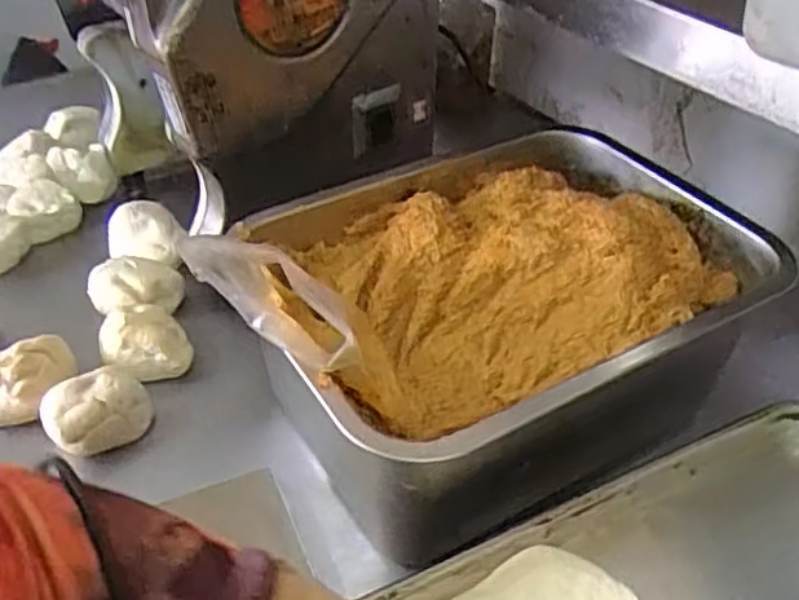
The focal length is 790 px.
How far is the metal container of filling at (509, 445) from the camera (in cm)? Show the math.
Opposite edges: (329, 485), (786, 244)
True size ≈ 39.2 cm
Apparent size = √((786 − 329)² + (485 − 244)²) = 517 px
Distance from the camera = focal length × true size / apparent size = 790 × 39.2 / 517 = 59.9 cm
